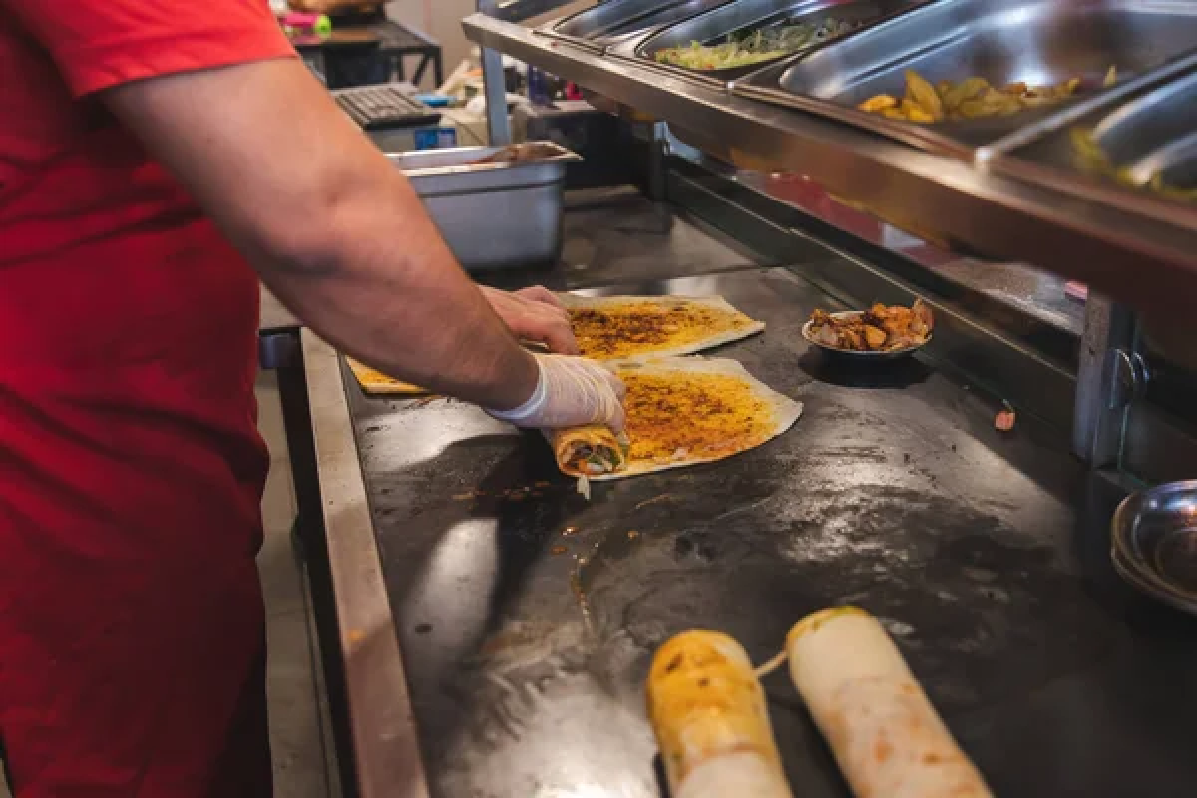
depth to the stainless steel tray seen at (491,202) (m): 1.88
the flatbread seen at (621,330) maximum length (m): 0.41
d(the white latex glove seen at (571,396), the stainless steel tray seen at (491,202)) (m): 0.58
